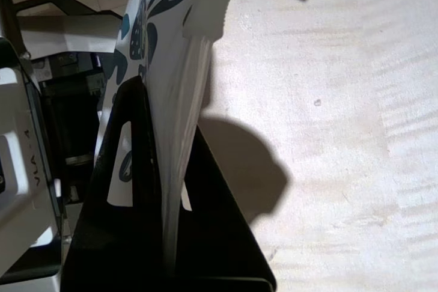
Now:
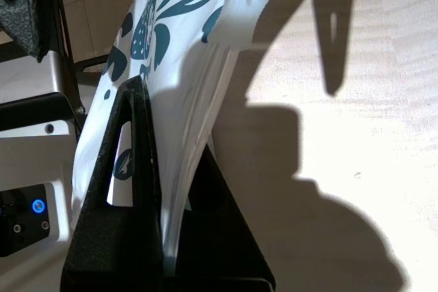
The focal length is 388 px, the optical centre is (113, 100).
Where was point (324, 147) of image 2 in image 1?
[287, 78]
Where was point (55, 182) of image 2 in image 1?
[9, 135]
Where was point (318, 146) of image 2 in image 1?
[281, 77]
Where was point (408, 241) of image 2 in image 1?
[359, 159]
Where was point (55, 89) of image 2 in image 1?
out of view
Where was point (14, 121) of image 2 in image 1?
out of view
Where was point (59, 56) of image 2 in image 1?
out of view
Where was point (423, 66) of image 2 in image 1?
out of view
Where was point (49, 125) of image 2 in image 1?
out of view
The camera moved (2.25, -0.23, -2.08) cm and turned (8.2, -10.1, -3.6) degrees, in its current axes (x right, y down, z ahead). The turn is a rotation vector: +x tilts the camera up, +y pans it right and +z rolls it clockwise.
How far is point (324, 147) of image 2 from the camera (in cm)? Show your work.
Same point in image 1: (287, 78)
Lens distortion: small
With the camera's turn undone = (287, 78) rotated by (-8.2, 10.1, 3.6) degrees = (378, 149)
Shift in x = 378 - 324 = 54 px
Pixels from centre = 378 - 113 = 265 px
Depth = (focal length * move right - pixels from centre * move ahead) / shift = (388 * 2.25 - 265 * (-2.08)) / 54 = (873 - (-551.2)) / 54 = 1424.2 / 54 = 26.4 cm
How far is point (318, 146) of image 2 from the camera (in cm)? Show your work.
Same point in image 1: (281, 77)
Lens distortion: small
With the camera's turn undone = (281, 77) rotated by (-8.2, 10.1, 3.6) degrees = (370, 147)
Shift in x = 370 - 318 = 52 px
Pixels from centre = 370 - 113 = 257 px
Depth = (focal length * move right - pixels from centre * move ahead) / shift = (388 * 2.25 - 257 * (-2.08)) / 52 = (873 - (-534.56)) / 52 = 1407.56 / 52 = 27.1 cm
